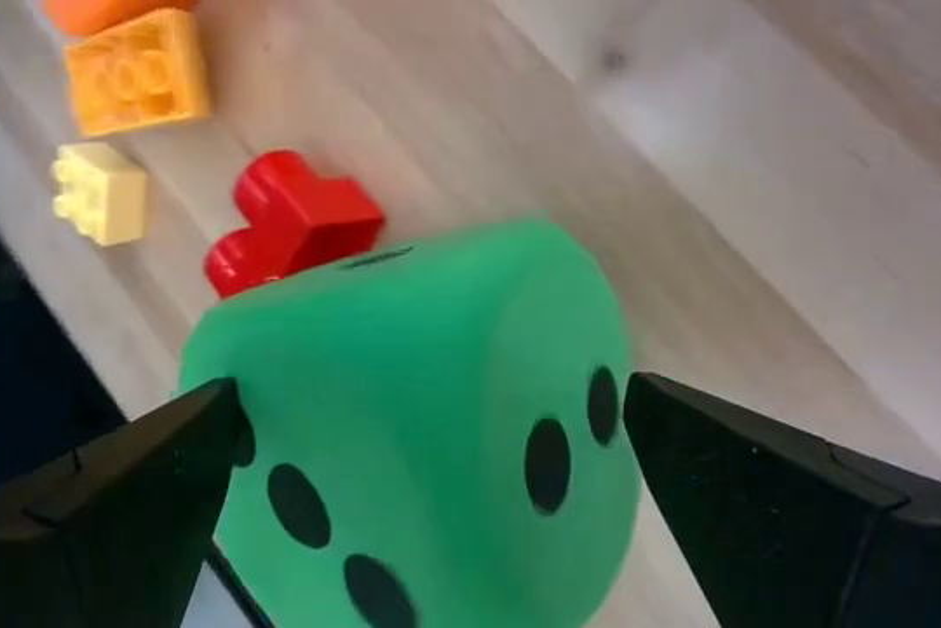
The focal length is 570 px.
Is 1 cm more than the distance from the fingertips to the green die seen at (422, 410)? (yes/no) No.
